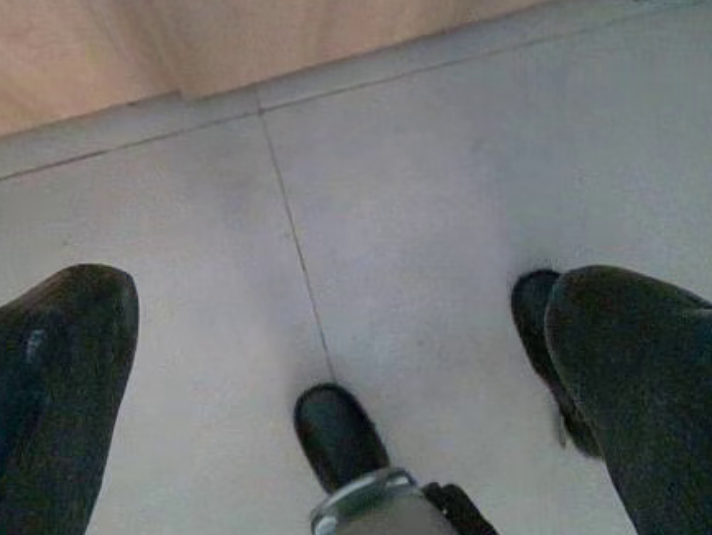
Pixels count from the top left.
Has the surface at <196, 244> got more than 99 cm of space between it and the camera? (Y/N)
N
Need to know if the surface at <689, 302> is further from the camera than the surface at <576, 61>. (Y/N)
N
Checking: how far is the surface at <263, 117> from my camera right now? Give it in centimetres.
66.2 cm
